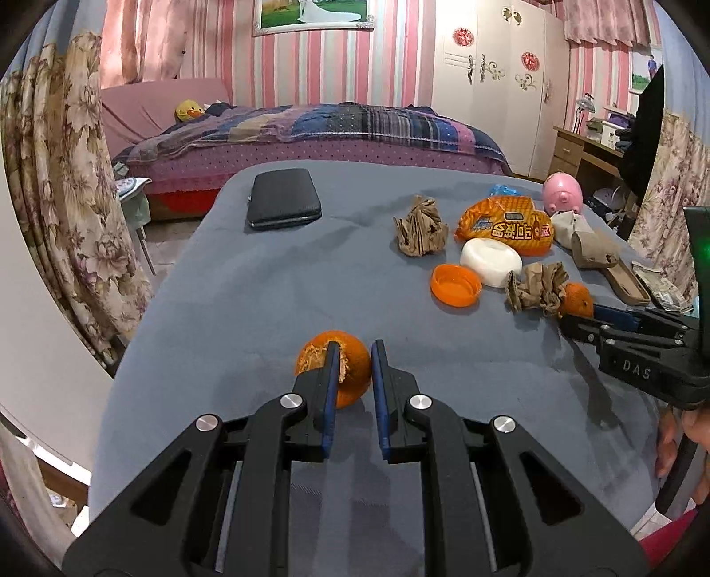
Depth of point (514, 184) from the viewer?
0.414 m

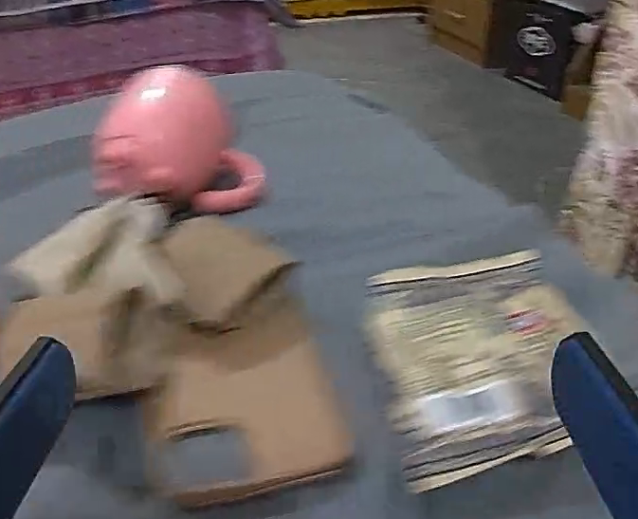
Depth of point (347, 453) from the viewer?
0.212 m

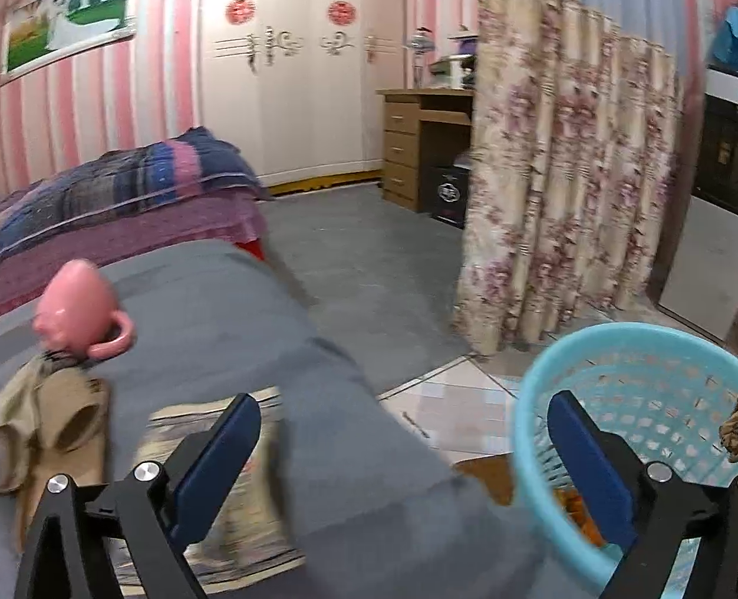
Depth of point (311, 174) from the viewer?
2.585 m

